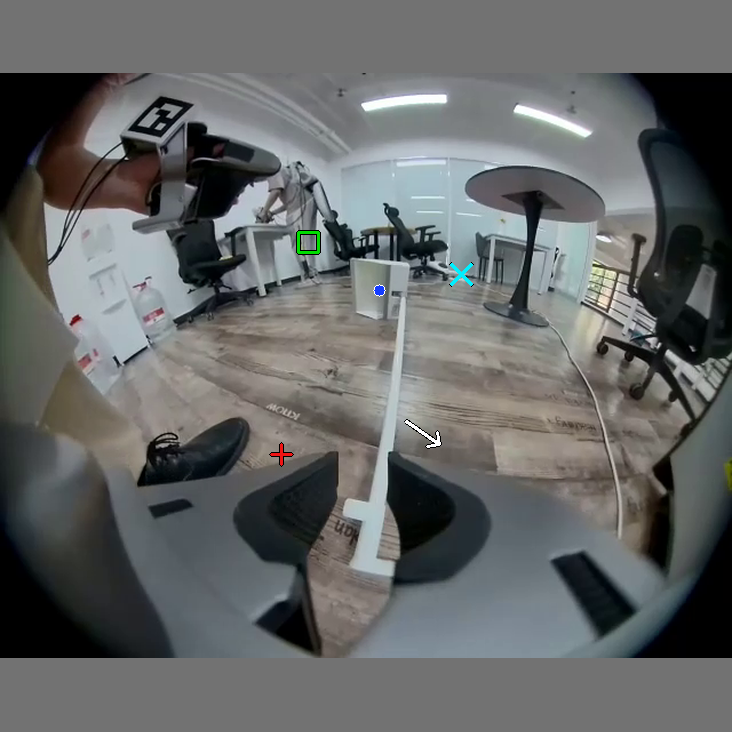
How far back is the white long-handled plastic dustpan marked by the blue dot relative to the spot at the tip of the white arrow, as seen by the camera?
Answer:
The offset in depth of the white long-handled plastic dustpan marked by the blue dot relative to the spot at the tip of the white arrow is 38.8cm.
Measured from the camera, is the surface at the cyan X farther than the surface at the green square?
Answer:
Yes.
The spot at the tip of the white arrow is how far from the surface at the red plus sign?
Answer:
The estimated distance from the spot at the tip of the white arrow to the surface at the red plus sign is 25.4cm.
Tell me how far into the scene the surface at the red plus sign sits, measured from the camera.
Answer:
The picture puts the surface at the red plus sign at a depth of 24.7cm.
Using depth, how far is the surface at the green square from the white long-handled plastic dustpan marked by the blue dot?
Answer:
A straight line from the surface at the green square to the white long-handled plastic dustpan marked by the blue dot would be 153.8cm long.
